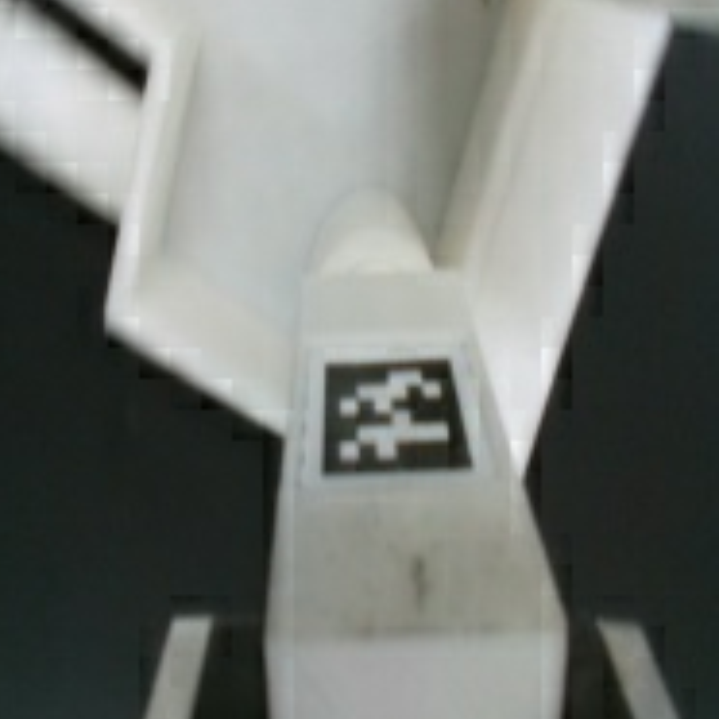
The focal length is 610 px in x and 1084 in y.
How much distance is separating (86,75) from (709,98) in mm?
147

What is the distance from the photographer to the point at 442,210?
0.15 metres

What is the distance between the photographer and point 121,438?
162 millimetres

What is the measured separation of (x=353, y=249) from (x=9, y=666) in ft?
0.41

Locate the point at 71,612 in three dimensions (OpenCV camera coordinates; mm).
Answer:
(-80, 39, 171)

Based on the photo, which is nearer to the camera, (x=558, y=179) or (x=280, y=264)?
(x=558, y=179)

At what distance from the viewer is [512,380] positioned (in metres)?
0.13

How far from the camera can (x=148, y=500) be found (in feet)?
0.54

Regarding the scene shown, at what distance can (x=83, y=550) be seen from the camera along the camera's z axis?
168 millimetres

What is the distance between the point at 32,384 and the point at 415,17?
11.0 centimetres

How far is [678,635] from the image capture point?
0.18 metres

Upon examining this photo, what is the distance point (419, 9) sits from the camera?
143mm

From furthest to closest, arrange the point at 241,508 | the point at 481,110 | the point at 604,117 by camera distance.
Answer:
the point at 241,508 > the point at 481,110 > the point at 604,117

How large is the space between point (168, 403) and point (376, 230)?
67mm

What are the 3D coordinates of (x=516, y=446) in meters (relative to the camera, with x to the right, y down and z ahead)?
(0.035, 0.011, 0.137)

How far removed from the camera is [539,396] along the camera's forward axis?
134 millimetres

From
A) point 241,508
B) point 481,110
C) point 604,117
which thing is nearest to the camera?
point 604,117

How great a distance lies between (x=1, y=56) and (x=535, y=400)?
120 mm

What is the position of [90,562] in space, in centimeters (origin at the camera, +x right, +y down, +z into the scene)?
(-7.3, 3.1, 16.8)

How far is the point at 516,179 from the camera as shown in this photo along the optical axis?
0.413 ft

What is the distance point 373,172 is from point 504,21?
36mm

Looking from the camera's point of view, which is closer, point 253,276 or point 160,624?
point 253,276

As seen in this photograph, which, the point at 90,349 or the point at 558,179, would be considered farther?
the point at 90,349
